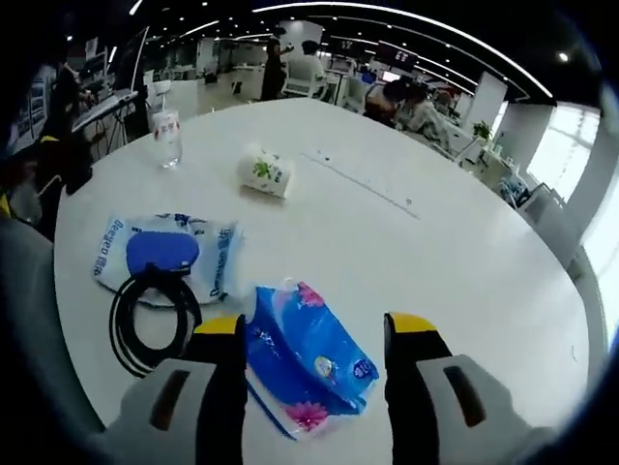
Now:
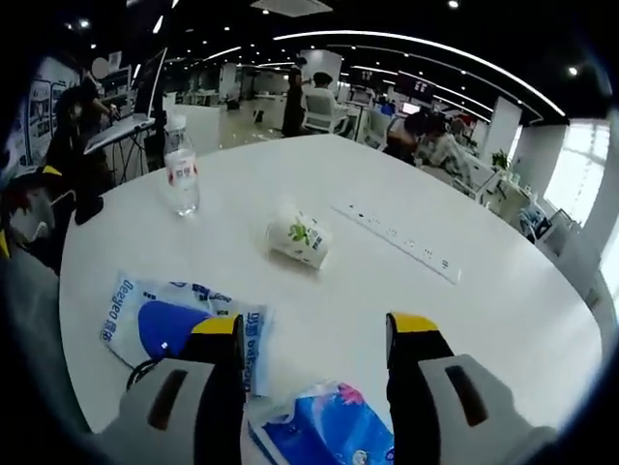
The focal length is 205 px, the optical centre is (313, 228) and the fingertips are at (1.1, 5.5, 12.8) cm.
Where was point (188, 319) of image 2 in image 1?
[169, 241]
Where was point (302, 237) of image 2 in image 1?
[265, 173]
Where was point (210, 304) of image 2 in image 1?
[189, 227]
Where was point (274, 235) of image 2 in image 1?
[242, 174]
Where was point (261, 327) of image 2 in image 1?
[231, 239]
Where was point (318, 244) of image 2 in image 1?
[279, 177]
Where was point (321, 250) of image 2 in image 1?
[282, 182]
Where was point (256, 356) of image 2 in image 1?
[225, 261]
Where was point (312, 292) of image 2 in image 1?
[278, 217]
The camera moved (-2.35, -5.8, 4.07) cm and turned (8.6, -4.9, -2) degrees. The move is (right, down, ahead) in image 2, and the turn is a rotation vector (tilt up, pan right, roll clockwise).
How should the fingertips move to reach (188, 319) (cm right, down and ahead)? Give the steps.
Match in image 1: (169, 241)
Lens distortion: too large to triangulate
Depth ≈ 17.9 cm
Right of the camera ≈ -13.9 cm
Down from the camera ≈ 10.0 cm
Offset = (right, down, depth) - fingertips = (-13.9, 10.0, 17.9) - (1.1, 5.5, 12.8) = (-15.0, 4.5, 5.1) cm
Would the fingertips close on that exact spot? no
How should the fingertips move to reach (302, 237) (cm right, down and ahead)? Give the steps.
Match in image 1: (265, 173)
Lens distortion: too large to triangulate
Depth ≈ 25.7 cm
Right of the camera = (x - centre x) · depth / focal length = (302 - 313) · 25.7 / 205 = -1.4 cm
Down from the camera = (y - centre y) · depth / focal length = (237 - 228) · 25.7 / 205 = 1.1 cm
Offset = (right, down, depth) - fingertips = (-1.4, 1.1, 25.7) - (1.1, 5.5, 12.8) = (-2.5, -4.4, 12.9) cm
Would the fingertips close on that exact spot? no
